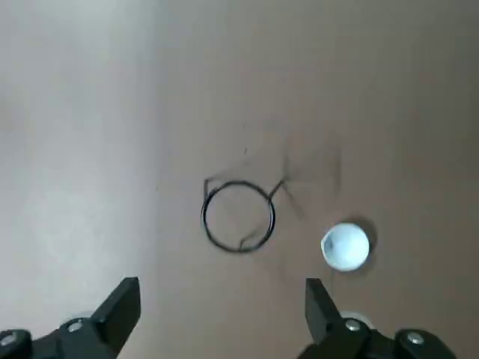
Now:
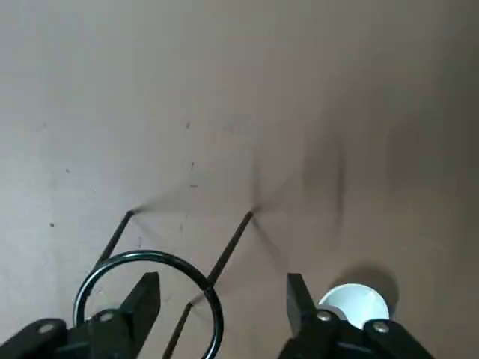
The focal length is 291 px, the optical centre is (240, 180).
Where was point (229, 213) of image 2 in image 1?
[268, 180]
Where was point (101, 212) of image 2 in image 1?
[188, 180]
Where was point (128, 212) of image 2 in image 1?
[205, 180]
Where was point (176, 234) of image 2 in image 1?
[234, 194]
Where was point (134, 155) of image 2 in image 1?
[210, 144]
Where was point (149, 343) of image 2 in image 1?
[214, 267]
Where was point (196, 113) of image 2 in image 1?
[249, 119]
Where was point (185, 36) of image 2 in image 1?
[244, 73]
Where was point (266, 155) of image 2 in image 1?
[292, 144]
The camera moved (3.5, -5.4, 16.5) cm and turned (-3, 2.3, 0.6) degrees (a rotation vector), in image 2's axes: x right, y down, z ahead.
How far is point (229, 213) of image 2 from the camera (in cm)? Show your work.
Match in image 1: (268, 180)
Lens distortion: small
With the camera's turn undone = (268, 180) rotated by (3, -2.3, -0.6) degrees = (256, 165)
Shift in y = 165 − 213 = -48 px
Pixels from centre = 165 − 180 = -15 px
Depth = (focal length × move down − pixels from centre × move ahead) / shift = (291 × (-5.4) − (-15) × 16.5) / (-48) = (-1571.4 − (-247.5)) / (-48) = -1323.9 / (-48) = 27.6 cm
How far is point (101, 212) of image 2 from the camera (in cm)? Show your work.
Match in image 1: (188, 180)
Lens distortion: small
With the camera's turn undone = (188, 180) rotated by (3, -2.3, -0.6) degrees = (176, 165)
Shift in x = 176 − 101 = 75 px
Pixels from centre = 176 − 240 = -64 px
Depth = (focal length × move right − pixels from centre × move ahead) / shift = (291 × 3.5 − (-64) × 16.5) / 75 = (1018.5 − (-1056)) / 75 = 2074.5 / 75 = 27.7 cm
